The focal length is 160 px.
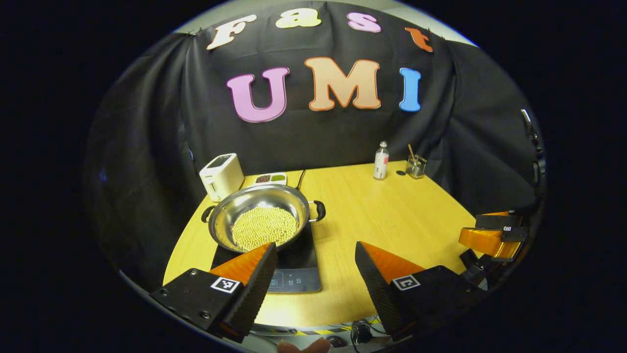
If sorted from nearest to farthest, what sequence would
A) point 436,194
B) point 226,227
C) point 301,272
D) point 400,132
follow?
point 301,272, point 226,227, point 436,194, point 400,132

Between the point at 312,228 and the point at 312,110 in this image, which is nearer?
the point at 312,228

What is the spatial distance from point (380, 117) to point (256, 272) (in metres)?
0.792

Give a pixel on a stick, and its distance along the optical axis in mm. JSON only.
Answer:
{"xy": [411, 152], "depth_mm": 649}

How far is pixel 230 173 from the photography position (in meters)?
0.618

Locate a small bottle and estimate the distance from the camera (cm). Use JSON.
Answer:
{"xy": [380, 161], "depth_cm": 61.6}

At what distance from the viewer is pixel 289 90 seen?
0.564 meters

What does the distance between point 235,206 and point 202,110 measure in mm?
597

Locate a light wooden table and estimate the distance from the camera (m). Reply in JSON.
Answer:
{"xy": [392, 220], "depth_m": 0.445}

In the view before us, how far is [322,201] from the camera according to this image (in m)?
0.577

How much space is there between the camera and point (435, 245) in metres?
0.317

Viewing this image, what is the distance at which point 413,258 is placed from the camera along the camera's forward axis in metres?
0.302

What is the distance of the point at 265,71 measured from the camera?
496 millimetres

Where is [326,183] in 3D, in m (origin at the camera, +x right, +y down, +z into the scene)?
(0.059, 0.014, 0.678)

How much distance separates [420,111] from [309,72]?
58.9 cm

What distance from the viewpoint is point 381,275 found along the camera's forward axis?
0.079 meters

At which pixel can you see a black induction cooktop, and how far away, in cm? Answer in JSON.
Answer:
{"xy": [294, 274], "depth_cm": 28.3}

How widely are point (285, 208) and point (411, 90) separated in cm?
83.3

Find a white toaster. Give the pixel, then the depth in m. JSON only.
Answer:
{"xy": [221, 176], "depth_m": 0.541}

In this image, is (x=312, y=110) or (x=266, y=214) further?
(x=312, y=110)

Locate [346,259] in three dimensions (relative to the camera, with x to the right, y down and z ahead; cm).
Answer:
(8.3, 22.7, 34.5)

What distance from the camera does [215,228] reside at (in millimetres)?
327
